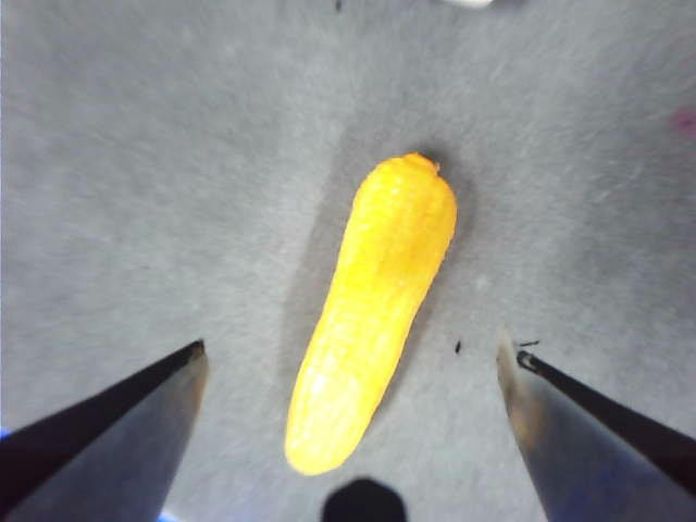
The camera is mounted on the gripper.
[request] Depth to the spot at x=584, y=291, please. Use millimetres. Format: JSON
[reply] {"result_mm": 211}
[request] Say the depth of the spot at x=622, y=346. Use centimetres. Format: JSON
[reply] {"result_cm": 20.8}
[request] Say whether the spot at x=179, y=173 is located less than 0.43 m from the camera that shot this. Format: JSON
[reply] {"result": true}
